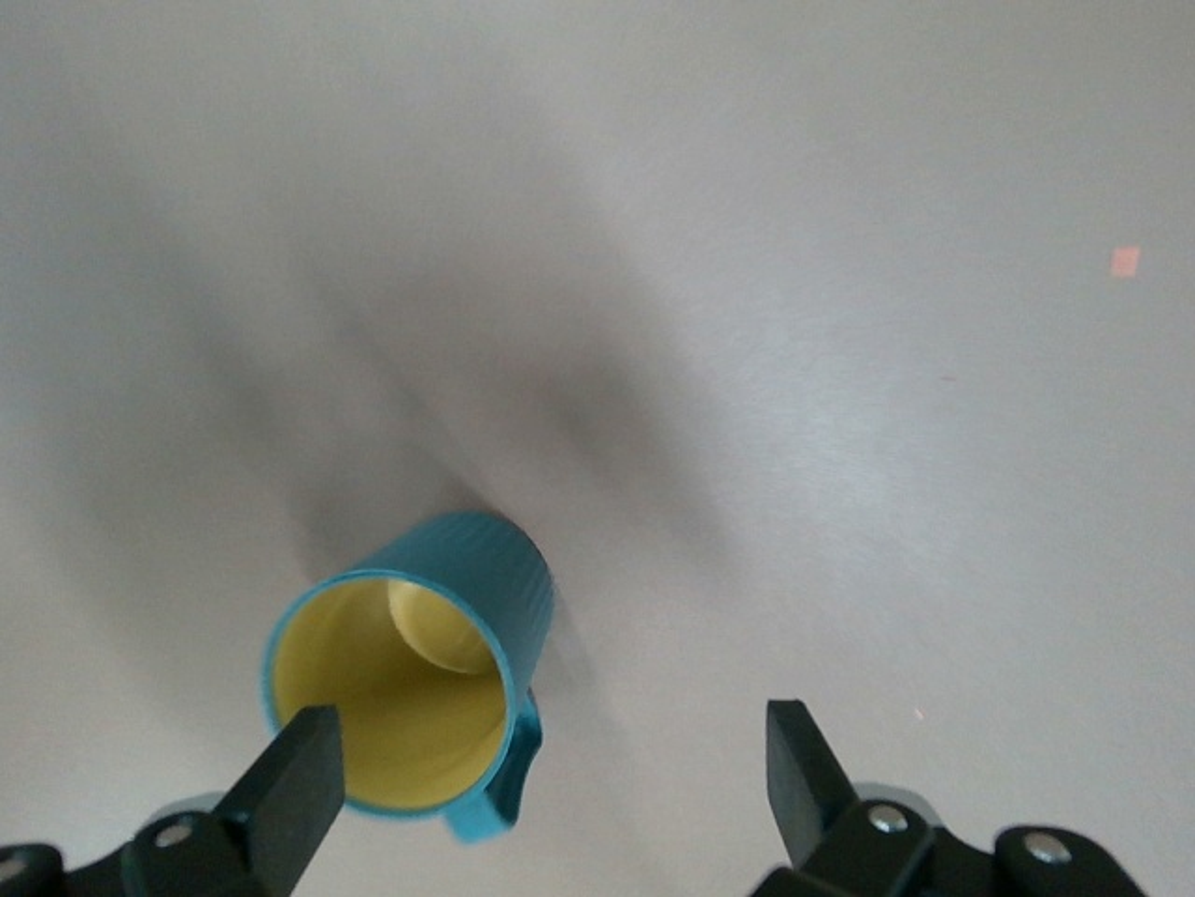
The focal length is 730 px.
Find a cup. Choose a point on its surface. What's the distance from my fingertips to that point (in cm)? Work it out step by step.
Where the fingertips would meet: pixel (554, 714), depth ≈ 16.4 cm
Cup: pixel (421, 640), depth ≈ 31.0 cm
Ahead = object depth - fingertip depth = 31.0 - 16.4 = 14.6 cm
Right of the fingertips ≈ -6.7 cm
Down from the fingertips ≈ 2.1 cm
Distance = sqrt(ahead^2 + right^2 + down^2) = sqrt(14.6^2 + (-6.7)^2 + 2.1^2) = 16.2 cm
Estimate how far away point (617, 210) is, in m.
0.285
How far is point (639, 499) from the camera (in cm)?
29.9
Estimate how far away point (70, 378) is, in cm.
31.4
